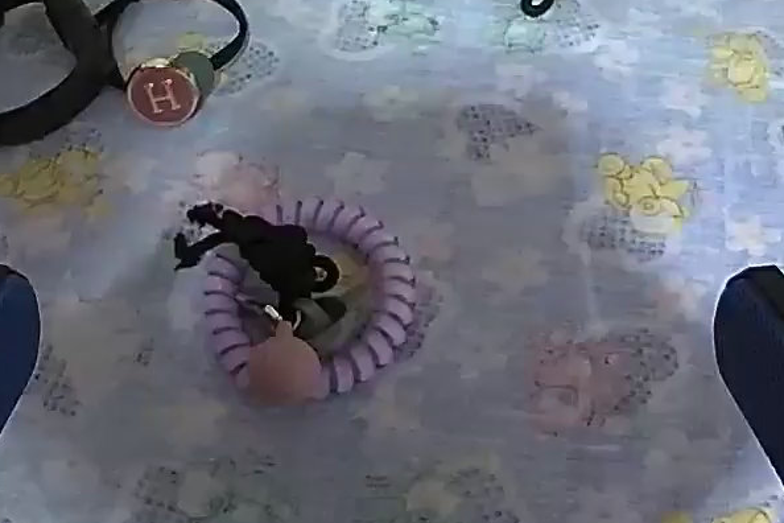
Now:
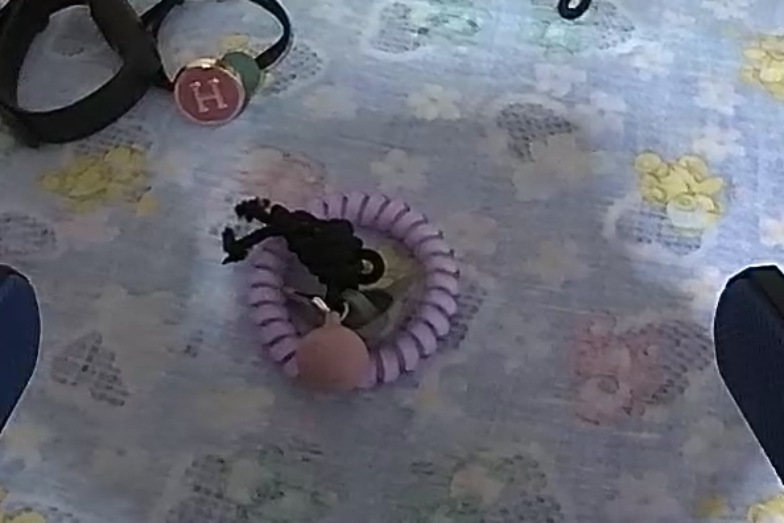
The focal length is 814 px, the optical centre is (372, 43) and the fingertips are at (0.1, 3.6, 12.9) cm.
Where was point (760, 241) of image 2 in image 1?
[726, 246]
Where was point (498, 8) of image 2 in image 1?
[459, 6]
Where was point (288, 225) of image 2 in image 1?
[240, 230]
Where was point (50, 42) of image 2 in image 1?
[5, 42]
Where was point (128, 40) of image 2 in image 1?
[83, 39]
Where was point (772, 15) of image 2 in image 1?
[741, 13]
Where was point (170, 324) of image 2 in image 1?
[123, 332]
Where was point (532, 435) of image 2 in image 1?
[490, 447]
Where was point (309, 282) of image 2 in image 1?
[261, 289]
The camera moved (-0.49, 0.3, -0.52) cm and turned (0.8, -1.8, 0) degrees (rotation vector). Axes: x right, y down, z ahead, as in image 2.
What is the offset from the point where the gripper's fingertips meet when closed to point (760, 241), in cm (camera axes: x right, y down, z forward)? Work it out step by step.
Match in image 1: (726, 246)
Lens distortion: too large to triangulate
Depth ≈ 19.7 cm
Right of the camera ≈ 10.5 cm
Down from the camera ≈ 5.3 cm
From the fingertips = (right, down, depth) - fingertips = (10.5, 5.3, 19.7) - (0.1, 3.6, 12.9) = (10.4, 1.7, 6.8) cm
Between the fingers? no
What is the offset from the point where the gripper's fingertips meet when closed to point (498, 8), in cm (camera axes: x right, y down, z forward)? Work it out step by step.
Match in image 1: (459, 6)
Lens distortion: small
Without the rotation = (459, 6) rotated by (-0.8, 1.8, 0) degrees = (485, 17)
Disparity in x = 485 - 498 = -13 px
Pixels from centre = 485 - 372 = 113 px
Depth = (focal length * move right - pixels from centre * move ahead) / disparity = (814 * (-0.49) - 113 * (-0.52)) / (-13) = (-398.86 - (-58.76)) / (-13) = -340.1 / (-13) = 26.2 cm
Right of the camera = (x - centre x) * depth / focal length = (498 - 372) * 26.2 / 814 = 4.1 cm
Down from the camera = (y - centre y) * depth / focal length = (8 - 43) * 26.2 / 814 = -1.1 cm
From the fingertips = (right, down, depth) - fingertips = (4.1, -1.1, 26.2) - (0.1, 3.6, 12.9) = (4.0, -4.7, 13.3) cm
Between the fingers? no
